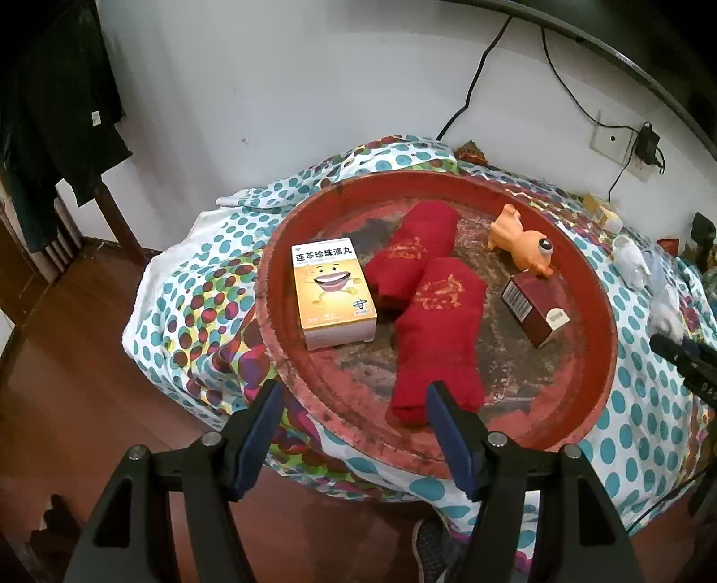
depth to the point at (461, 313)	15.0 cm.
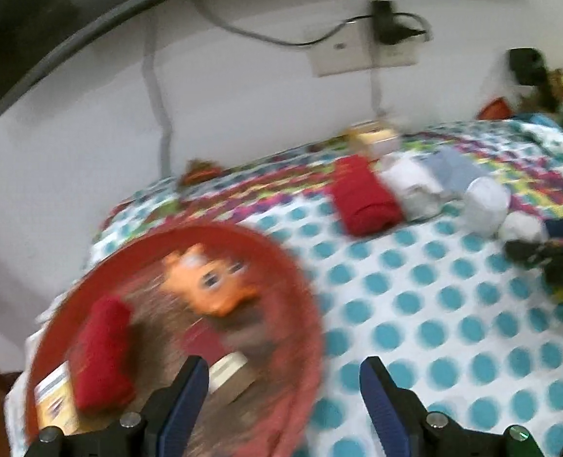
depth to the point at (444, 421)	6.1 cm.
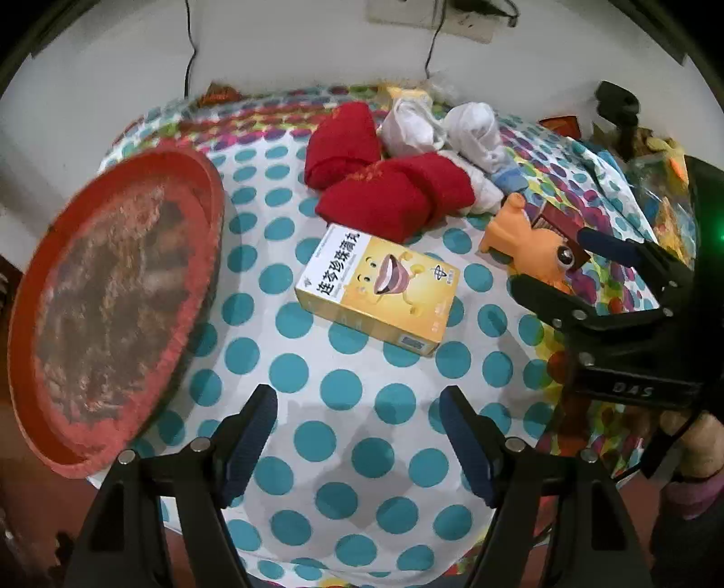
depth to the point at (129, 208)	21.1 cm.
